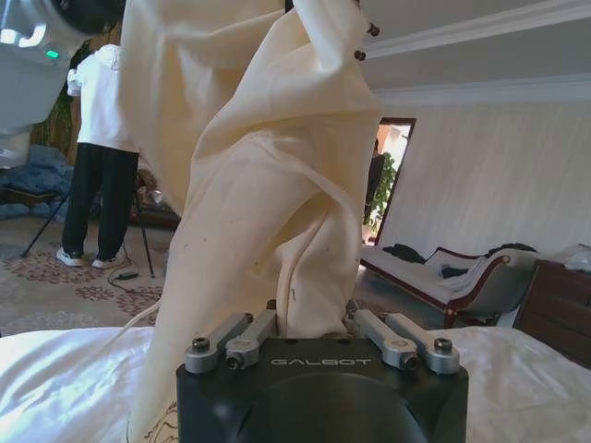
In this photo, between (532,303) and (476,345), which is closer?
(476,345)

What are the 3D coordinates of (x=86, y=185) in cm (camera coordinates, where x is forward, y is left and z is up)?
(246.5, 140.6, 25.8)

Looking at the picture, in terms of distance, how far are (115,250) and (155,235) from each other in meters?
1.083

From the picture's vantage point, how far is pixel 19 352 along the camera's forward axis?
63.0 cm

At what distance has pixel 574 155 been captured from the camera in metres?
3.109

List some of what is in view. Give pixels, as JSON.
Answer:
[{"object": "clothes", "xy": [259, 185]}]

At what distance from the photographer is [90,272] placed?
8.237ft

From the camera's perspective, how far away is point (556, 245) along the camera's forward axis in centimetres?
312.9

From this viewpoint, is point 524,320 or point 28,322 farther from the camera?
point 524,320

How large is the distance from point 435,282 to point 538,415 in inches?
98.69

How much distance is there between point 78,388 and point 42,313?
161.8 centimetres

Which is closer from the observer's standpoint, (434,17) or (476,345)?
(476,345)

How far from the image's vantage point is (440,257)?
3946 millimetres

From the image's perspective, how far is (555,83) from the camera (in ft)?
10.829

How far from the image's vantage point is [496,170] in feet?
12.079

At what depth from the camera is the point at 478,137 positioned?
12.749 ft

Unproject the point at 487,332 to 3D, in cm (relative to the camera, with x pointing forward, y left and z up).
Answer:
(141.5, -77.2, -43.2)

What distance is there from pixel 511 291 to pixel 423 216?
5.020ft
